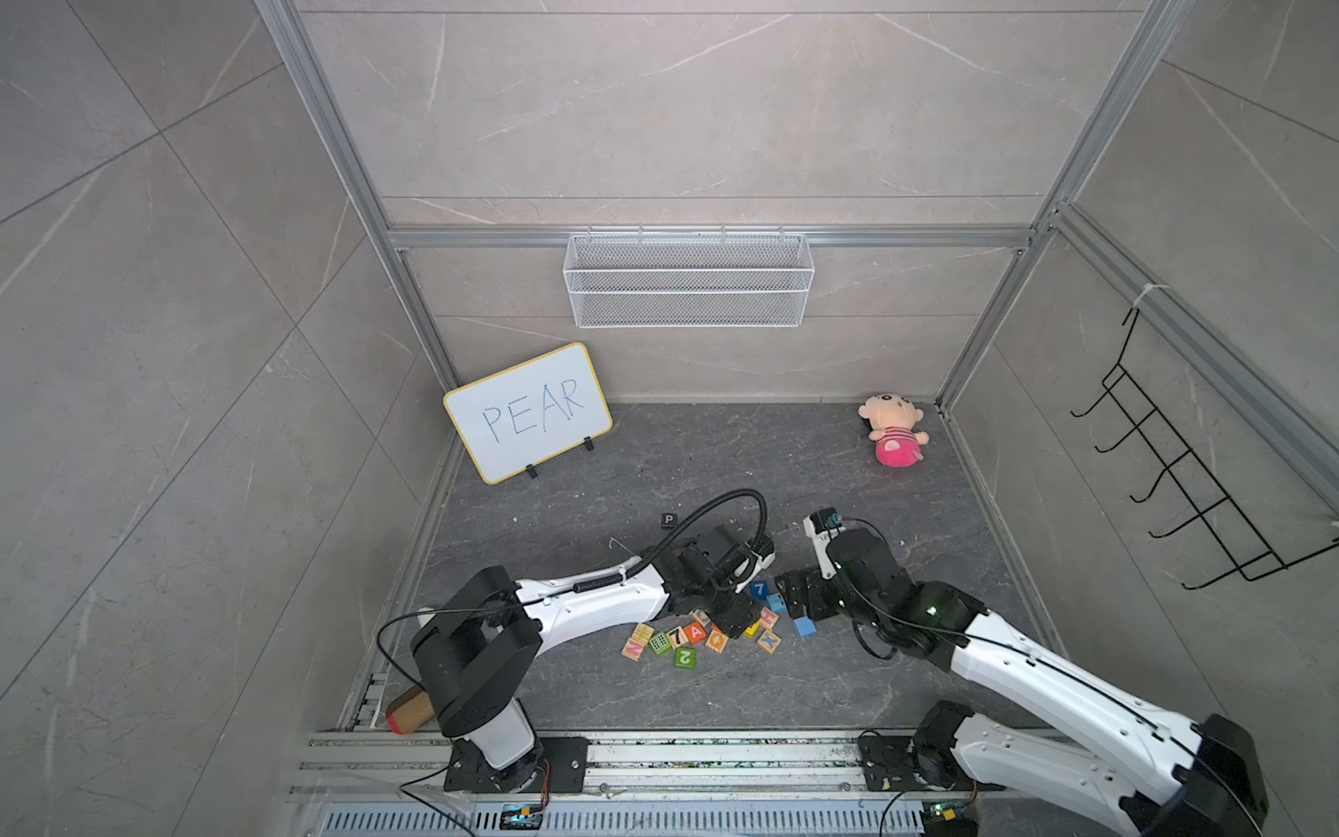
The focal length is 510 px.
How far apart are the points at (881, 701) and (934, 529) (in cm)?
37.0
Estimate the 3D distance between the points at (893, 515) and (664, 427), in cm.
53.2
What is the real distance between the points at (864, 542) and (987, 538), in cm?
56.2
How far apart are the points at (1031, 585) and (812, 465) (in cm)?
47.3
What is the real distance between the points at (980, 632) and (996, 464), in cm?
72.2
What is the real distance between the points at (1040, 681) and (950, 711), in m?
0.246
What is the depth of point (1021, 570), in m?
1.012
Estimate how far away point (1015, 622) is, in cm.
90.0
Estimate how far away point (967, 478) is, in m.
1.115
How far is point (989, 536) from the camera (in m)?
1.011
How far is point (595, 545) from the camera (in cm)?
98.6
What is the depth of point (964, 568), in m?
0.969
